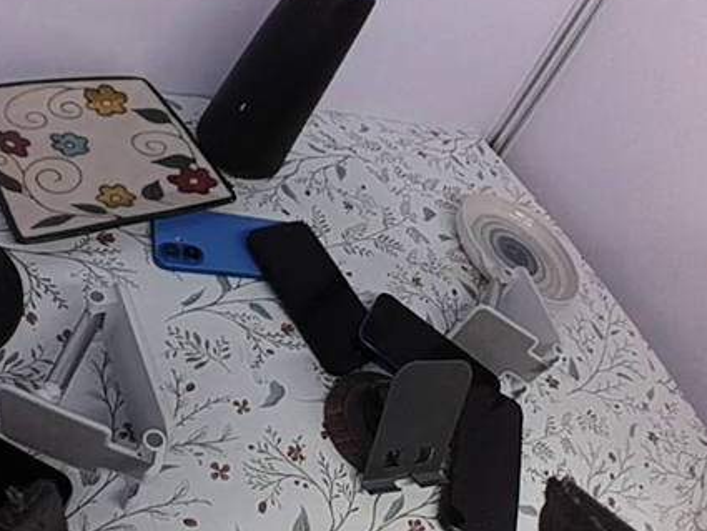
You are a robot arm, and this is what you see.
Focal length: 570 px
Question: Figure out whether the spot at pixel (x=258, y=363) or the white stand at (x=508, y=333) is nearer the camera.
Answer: spot at pixel (x=258, y=363)

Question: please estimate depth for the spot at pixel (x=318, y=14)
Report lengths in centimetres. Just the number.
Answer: 45.8

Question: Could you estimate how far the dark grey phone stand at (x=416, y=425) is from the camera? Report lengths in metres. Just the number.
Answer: 0.384

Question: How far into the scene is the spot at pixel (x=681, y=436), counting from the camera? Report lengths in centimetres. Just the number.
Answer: 61.5

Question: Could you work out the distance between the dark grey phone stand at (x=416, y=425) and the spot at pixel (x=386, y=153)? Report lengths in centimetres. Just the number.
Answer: 44.1

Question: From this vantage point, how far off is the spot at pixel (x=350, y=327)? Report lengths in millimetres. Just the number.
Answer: 475

